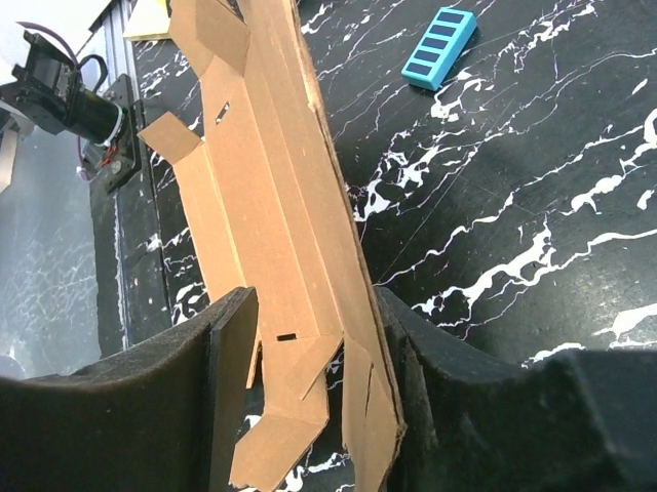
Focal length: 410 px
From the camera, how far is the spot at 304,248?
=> Approx. 0.26 m.
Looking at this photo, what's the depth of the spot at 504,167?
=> Approx. 0.26 m.
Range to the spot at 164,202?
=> Approx. 0.46 m.
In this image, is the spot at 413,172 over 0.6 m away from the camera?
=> No.
